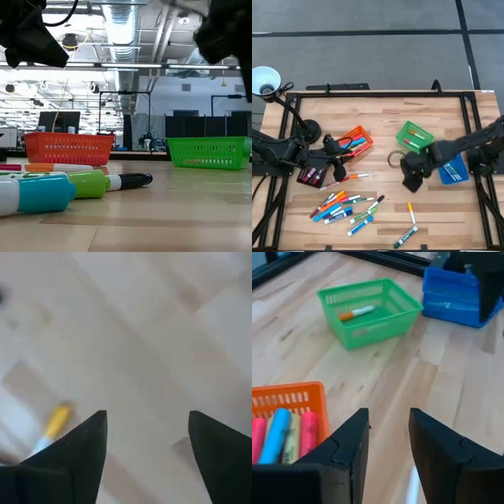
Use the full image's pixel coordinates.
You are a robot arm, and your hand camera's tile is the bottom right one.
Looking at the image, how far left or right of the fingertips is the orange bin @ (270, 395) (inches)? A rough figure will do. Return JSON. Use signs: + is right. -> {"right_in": -5}
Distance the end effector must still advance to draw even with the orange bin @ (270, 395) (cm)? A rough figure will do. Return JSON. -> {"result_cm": 14}
